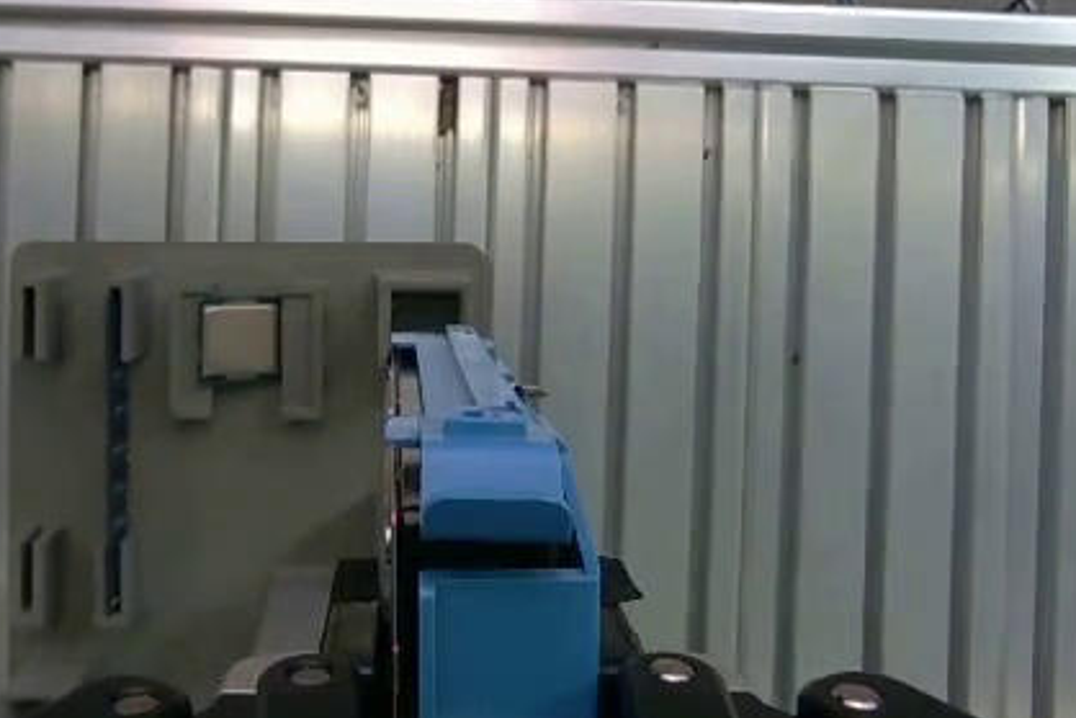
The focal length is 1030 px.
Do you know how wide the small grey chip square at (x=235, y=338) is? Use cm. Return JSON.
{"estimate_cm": 3.2}
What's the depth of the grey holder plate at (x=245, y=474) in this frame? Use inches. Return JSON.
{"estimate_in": 17.6}
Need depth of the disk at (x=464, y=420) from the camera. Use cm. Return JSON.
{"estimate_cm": 13.3}
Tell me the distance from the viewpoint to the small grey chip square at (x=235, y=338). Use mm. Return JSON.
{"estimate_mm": 437}
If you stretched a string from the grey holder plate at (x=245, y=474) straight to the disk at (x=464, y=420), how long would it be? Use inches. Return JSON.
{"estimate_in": 13.2}
